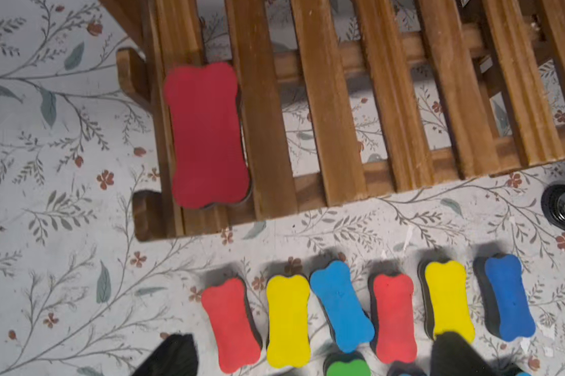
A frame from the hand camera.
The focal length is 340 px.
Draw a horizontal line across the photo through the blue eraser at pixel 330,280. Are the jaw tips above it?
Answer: No
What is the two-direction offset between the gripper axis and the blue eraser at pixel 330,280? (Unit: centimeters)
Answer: Right by 2.1 centimeters; down by 14.6 centimeters
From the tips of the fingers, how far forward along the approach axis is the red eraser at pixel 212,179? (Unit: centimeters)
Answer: Around 8.5 centimeters
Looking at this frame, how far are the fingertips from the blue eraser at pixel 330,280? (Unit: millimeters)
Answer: Around 223 millimeters
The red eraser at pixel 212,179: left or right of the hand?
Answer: Left
